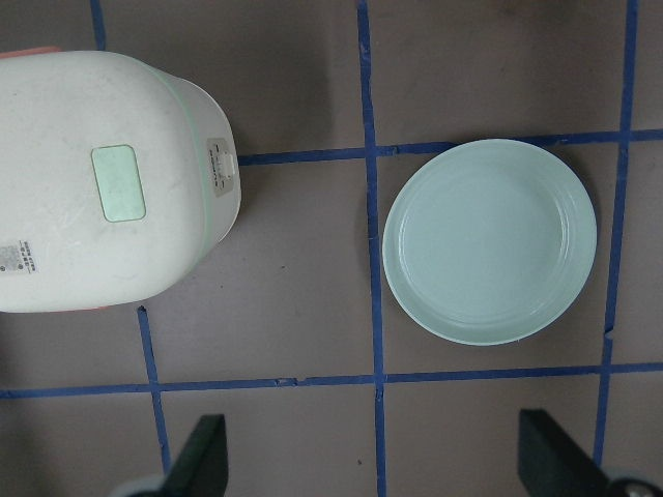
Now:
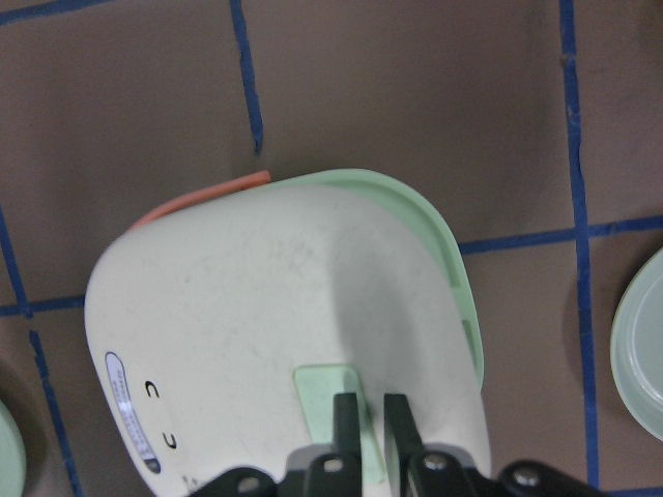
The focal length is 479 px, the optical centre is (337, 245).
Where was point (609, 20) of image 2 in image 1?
out of view
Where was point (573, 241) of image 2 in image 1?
[363, 159]
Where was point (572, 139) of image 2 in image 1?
[363, 71]
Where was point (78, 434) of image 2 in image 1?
out of view
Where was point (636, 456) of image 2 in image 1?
[412, 344]
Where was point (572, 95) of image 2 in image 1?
[364, 34]
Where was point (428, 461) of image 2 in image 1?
on the gripper
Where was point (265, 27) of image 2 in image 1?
out of view
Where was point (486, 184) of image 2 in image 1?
[293, 104]
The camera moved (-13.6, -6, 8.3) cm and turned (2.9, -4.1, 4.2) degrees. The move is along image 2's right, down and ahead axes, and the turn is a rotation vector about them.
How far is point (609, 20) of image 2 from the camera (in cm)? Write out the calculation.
Match in image 1: out of view, so can't triangulate
Depth by eye ≈ 35.2 cm
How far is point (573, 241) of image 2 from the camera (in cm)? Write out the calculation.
Match in image 1: (363, 159)
Lens distortion: small
Corrected for the turn = (363, 159) rotated by (-2.9, 4.1, -4.2) degrees = (392, 180)
Shift in x = 392 − 573 = -181 px
Pixels from centre = 392 − 337 = 55 px
Depth = (focal length × move right − pixels from centre × move ahead) ÷ shift = (479 × (-13.6) − 55 × 8.3) ÷ (-181) = (-6514.4 − 456.5) ÷ (-181) = -6970.9 ÷ (-181) = 38.5 cm
